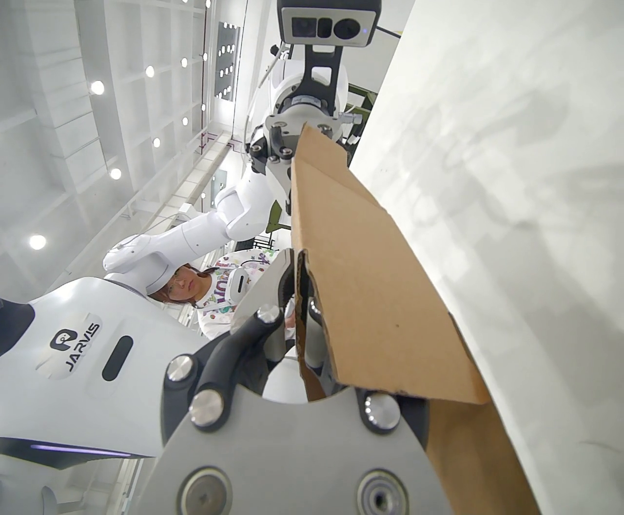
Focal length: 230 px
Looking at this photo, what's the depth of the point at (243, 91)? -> 564.8 centimeters
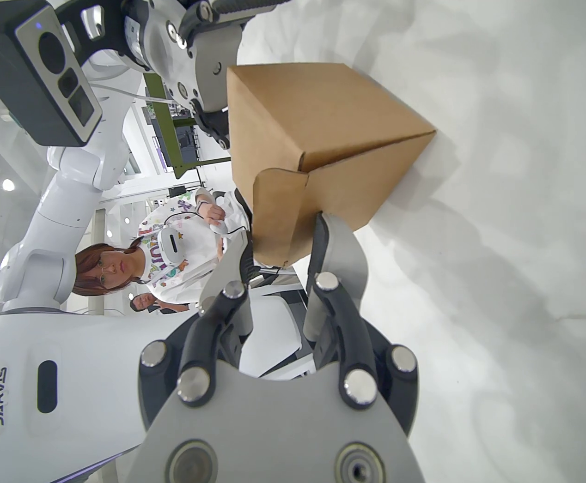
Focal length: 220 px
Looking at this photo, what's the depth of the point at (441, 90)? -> 9.5 centimeters
